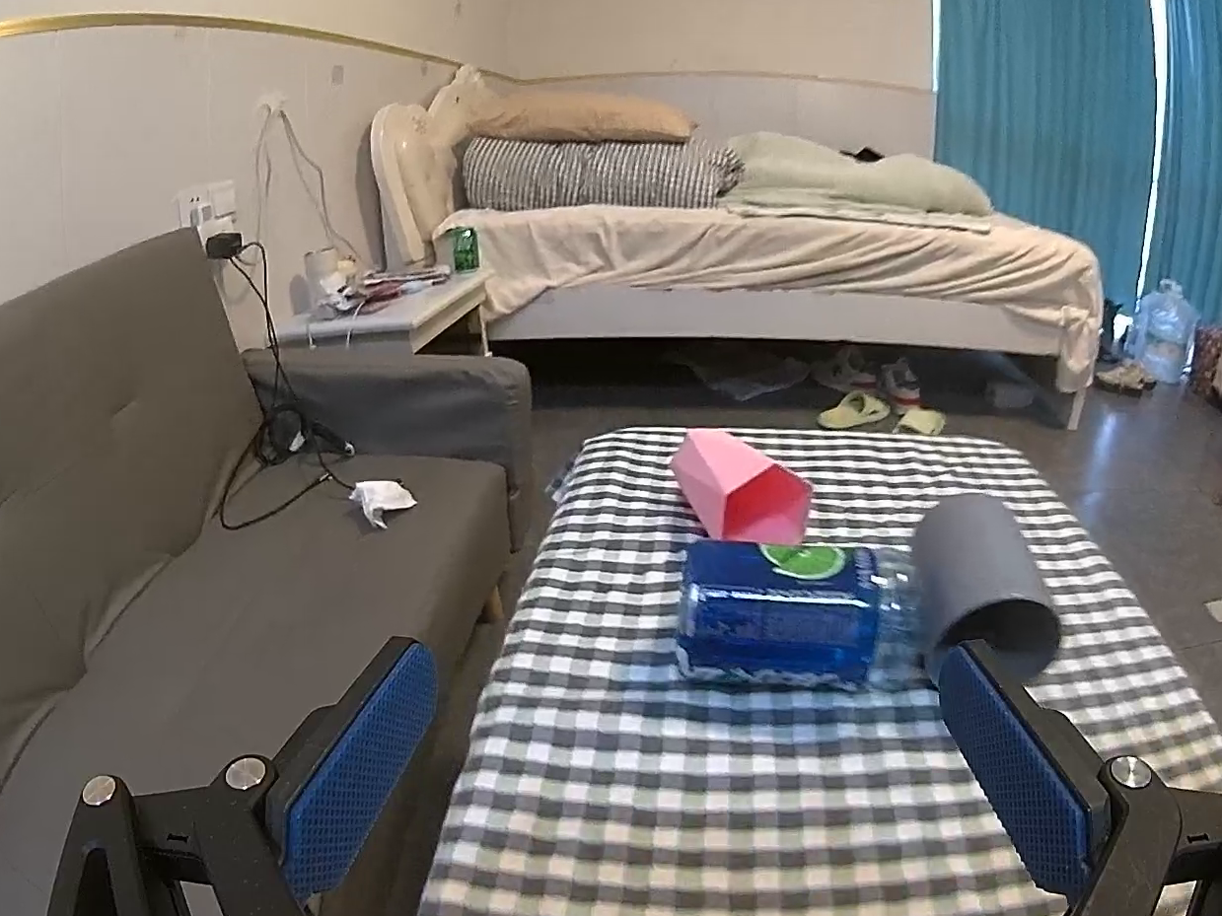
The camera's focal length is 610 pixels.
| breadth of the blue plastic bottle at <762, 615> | 2.5 inches |
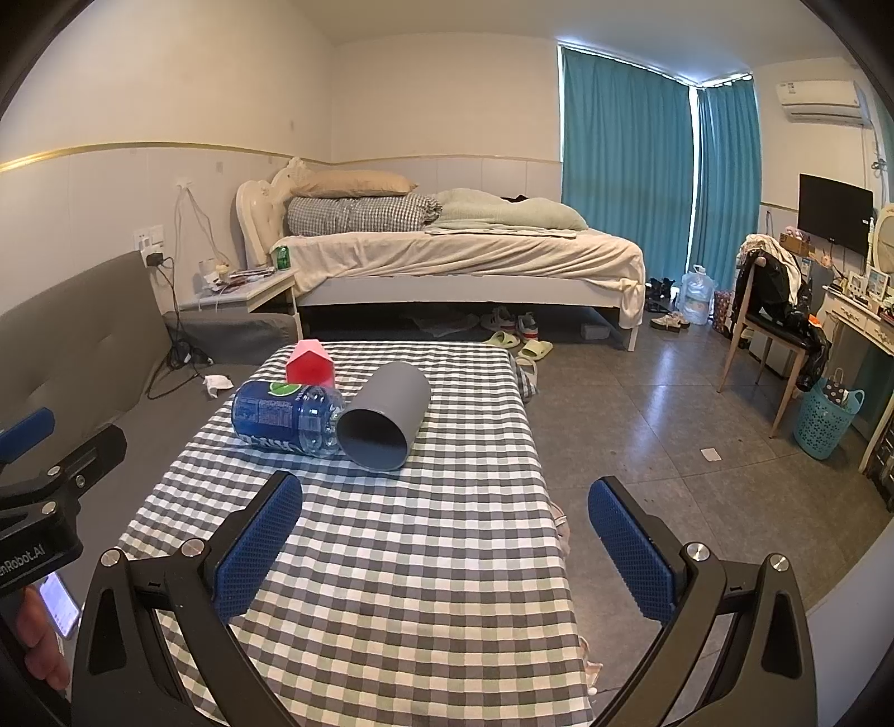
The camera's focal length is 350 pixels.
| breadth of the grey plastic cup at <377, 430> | 2.6 inches |
